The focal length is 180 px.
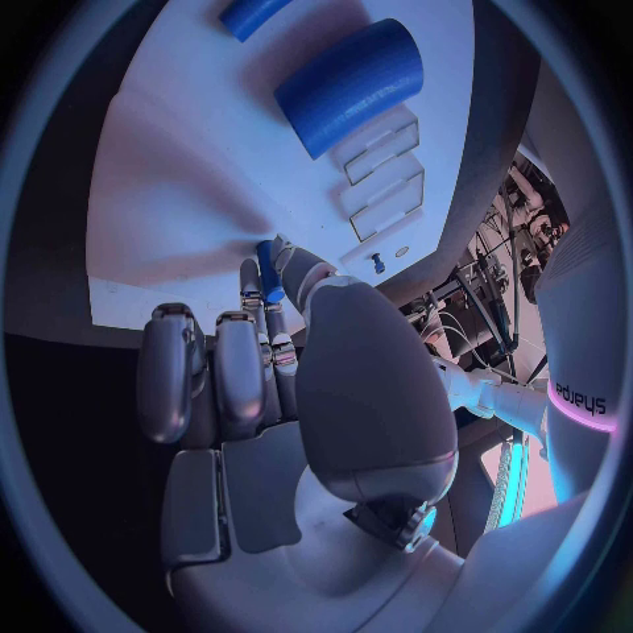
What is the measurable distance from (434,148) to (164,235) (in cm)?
21.7

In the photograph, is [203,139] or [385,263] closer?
[203,139]

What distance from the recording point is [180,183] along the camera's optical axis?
75mm

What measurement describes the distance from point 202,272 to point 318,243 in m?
0.115

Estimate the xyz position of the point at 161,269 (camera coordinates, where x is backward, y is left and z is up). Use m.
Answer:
(-0.118, 0.128, 0.032)

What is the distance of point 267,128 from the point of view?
72 mm

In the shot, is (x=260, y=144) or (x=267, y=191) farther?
(x=267, y=191)

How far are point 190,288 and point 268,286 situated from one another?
9.6 cm

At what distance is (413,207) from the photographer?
13.2cm

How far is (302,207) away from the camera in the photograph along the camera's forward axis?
0.422 ft

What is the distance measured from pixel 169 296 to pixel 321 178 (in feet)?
0.556

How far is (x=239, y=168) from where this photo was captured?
3.35 inches

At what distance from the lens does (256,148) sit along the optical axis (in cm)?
7.9

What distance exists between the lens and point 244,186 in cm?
9.7

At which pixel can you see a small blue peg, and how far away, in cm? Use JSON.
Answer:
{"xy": [269, 273], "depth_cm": 12.5}

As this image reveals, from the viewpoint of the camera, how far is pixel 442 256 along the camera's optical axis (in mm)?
336

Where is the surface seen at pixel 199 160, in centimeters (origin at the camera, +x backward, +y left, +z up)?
(-7.1, 6.0, 6.8)

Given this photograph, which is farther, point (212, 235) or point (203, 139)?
point (212, 235)
